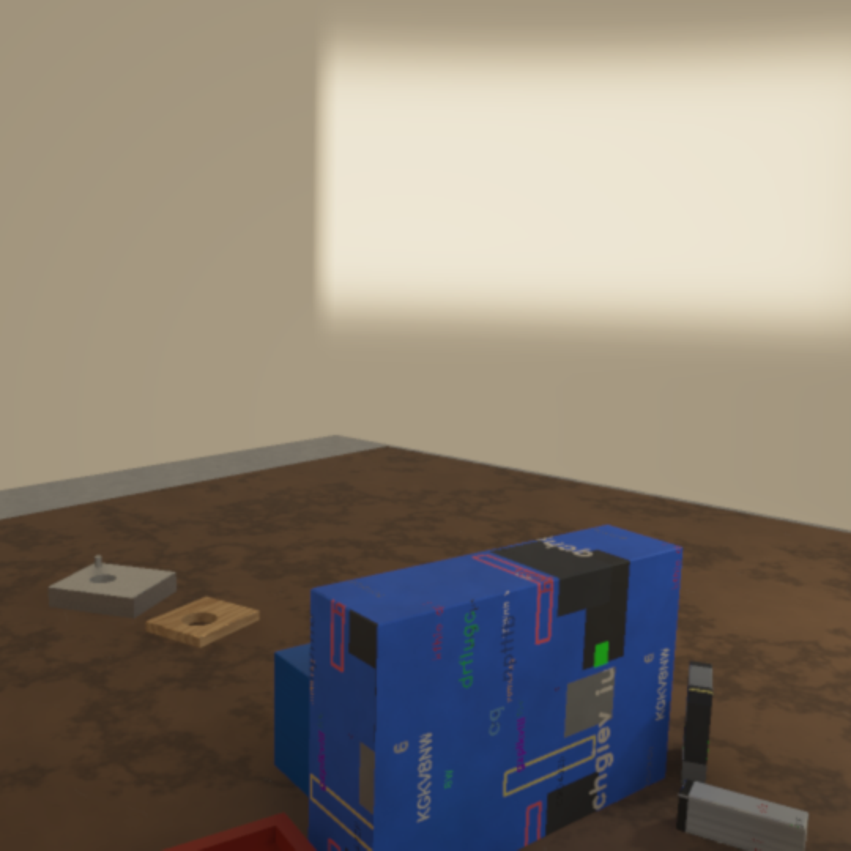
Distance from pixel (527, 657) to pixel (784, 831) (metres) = 0.160 meters
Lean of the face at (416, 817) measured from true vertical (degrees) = 0°
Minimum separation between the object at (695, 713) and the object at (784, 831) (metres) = 0.032 meters
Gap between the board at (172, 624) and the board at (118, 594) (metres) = 0.028 meters
